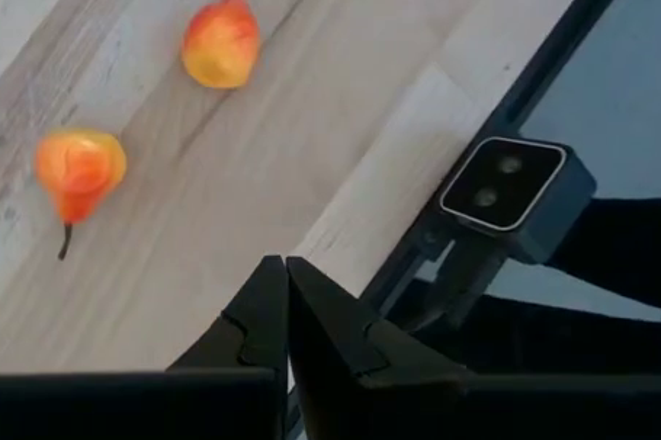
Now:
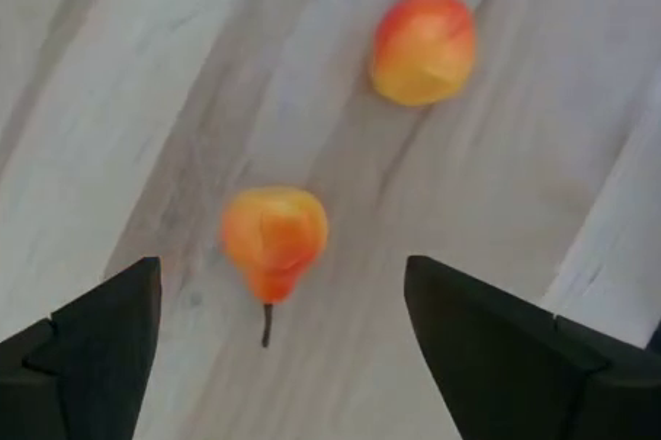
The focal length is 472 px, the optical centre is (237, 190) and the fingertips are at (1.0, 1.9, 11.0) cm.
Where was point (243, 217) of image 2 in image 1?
[55, 146]
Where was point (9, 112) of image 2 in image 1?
out of view
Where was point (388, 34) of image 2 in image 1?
[196, 26]
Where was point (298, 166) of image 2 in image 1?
[117, 117]
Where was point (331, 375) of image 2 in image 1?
[118, 289]
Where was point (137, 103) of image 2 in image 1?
out of view
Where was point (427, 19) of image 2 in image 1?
[224, 22]
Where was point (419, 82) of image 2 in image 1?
[214, 69]
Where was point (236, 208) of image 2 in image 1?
[52, 139]
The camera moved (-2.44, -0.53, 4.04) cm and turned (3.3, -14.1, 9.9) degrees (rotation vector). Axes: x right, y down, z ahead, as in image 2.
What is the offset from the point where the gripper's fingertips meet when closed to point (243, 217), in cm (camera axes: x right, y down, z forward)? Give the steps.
Same point in image 1: (55, 146)
Lens distortion: small
Without the rotation = (55, 146) rotated by (-3.3, 14.1, -9.9) degrees = (177, 195)
Disparity in x = 177 − 243 = -66 px
Pixels from centre = 177 − 237 = -60 px
Depth = (focal length × move right − pixels from centre × move ahead) ÷ disparity = (472 × (-2.44) − (-60) × 4.04) ÷ (-66) = (-1151.68 − (-242.4)) ÷ (-66) = -909.28 ÷ (-66) = 13.8 cm
Right of the camera = (x − centre x) × depth ÷ focal length = (243 − 237) × 13.8 ÷ 472 = 0.2 cm
Down from the camera = (y − centre y) × depth ÷ focal length = (217 − 190) × 13.8 ÷ 472 = 0.8 cm
From the fingertips = (right, down, depth) − fingertips = (0.2, 0.8, 13.8) − (1.0, 1.9, 11.0) = (-0.8, -1.1, 2.8) cm
Would the fingertips close on that exact spot? no
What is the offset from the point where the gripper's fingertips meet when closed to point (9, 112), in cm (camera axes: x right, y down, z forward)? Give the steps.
Same point in image 1: out of view, so can't triangulate
Depth by eye ≈ 14.7 cm
Right of the camera = (x − centre x) × depth ÷ focal length = (9 − 237) × 14.7 ÷ 472 = -7.1 cm
Down from the camera = (y − centre y) × depth ÷ focal length = (112 − 190) × 14.7 ÷ 472 = -2.4 cm
From the fingertips = (right, down, depth) − fingertips = (-7.1, -2.4, 14.7) − (1.0, 1.9, 11.0) = (-8.1, -4.3, 3.7) cm
Would the fingertips close on that exact spot? no
